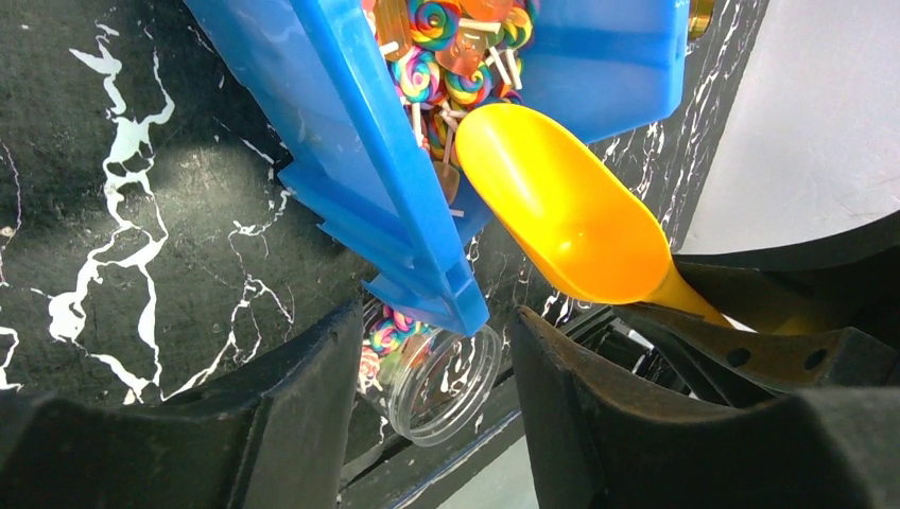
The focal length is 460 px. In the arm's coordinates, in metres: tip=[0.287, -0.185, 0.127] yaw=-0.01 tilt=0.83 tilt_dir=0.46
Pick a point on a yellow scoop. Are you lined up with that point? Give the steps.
Yellow scoop: at (586, 230)
Where the gripper would land if lowered straight down: (395, 288)
Gap right in the image ≈ 0.121 m
Gap up in the image ≈ -0.018 m, after correcting for the viewing angle (in raw pixels, the point is above the landing spot)
Image right, in the arm's axes = (cos(yaw), sin(yaw)) = (cos(-0.01), sin(-0.01)) = (1.000, -0.010)
Image up, in the arm's axes = (-sin(yaw), cos(yaw)) = (0.010, 1.000)
Move = gap right × image right + gap up × image up = 0.121 × (1.000, -0.010) + (-0.018) × (0.010, 1.000) = (0.121, -0.019) m
New position = tip + move = (0.287, -0.185) + (0.121, -0.019) = (0.408, -0.204) m
Length of the move = √(0.121² + (-0.019)²) = 0.122 m
Lined up (within 0.02 m)? 0.122 ≥ 0.02, so no
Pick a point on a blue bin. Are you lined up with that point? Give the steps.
Blue bin: at (382, 228)
Where the gripper would land if lowered straight down: (395, 288)
Gap right in the image ≈ 0.001 m
Gap up in the image ≈ 0.021 m
Image right, in the arm's axes = (cos(yaw), sin(yaw)) = (cos(-0.01), sin(-0.01)) = (1.000, -0.010)
Image up, in the arm's axes = (-sin(yaw), cos(yaw)) = (0.010, 1.000)
Move = gap right × image right + gap up × image up = 0.001 × (1.000, -0.010) + 0.021 × (0.010, 1.000) = (0.001, 0.021) m
New position = tip + move = (0.287, -0.185) + (0.001, 0.021) = (0.288, -0.164) m
Length of the move = √(0.001² + 0.021²) = 0.021 m
Lined up (within 0.02 m)? 0.021 ≥ 0.02, so no
